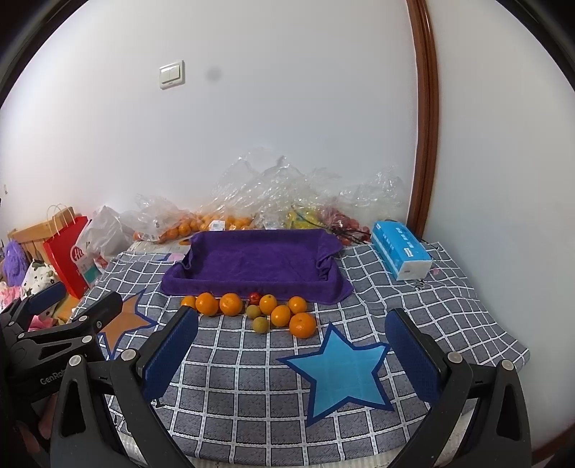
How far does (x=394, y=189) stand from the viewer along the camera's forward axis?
604mm

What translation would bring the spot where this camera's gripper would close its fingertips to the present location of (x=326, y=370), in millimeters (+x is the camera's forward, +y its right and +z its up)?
(143, 48, -139)

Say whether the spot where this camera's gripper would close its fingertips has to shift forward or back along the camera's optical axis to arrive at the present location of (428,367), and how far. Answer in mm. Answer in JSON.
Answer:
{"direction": "back", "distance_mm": 66}

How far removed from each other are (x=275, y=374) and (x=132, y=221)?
50.5cm

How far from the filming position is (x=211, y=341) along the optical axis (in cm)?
32.1

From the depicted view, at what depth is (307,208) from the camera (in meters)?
0.587

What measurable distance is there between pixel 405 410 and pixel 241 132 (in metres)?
0.731

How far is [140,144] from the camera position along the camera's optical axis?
56.1 centimetres

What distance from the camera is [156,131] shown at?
54.8cm

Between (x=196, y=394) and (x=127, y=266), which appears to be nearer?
(x=196, y=394)

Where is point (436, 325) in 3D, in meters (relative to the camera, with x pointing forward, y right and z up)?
(0.313, 0.257, -0.141)

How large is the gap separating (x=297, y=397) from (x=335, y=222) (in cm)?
45.0

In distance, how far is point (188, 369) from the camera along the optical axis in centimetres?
26.4

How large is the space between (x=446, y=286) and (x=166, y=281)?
0.601 m

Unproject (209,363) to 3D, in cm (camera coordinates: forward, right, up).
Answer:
(27.6, -12.0, -17.3)

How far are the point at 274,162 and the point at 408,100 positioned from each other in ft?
1.608

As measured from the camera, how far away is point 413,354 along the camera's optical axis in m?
0.075

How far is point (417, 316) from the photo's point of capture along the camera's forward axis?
33.9cm

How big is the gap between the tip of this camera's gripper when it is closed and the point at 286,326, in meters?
0.247

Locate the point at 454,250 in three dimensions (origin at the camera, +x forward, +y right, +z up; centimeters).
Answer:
(51.9, 47.6, -1.4)

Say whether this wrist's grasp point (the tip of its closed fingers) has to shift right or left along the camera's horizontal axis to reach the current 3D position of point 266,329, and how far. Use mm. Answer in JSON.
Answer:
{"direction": "left", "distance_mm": 42}

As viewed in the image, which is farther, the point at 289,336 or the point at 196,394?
the point at 289,336

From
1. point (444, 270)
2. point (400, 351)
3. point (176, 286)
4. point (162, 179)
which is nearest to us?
point (400, 351)

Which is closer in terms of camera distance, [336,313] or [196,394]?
[196,394]

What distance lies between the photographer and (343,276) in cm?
44.7

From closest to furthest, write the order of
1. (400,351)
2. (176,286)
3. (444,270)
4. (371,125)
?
(400,351), (176,286), (444,270), (371,125)

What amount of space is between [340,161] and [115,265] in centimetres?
74.3
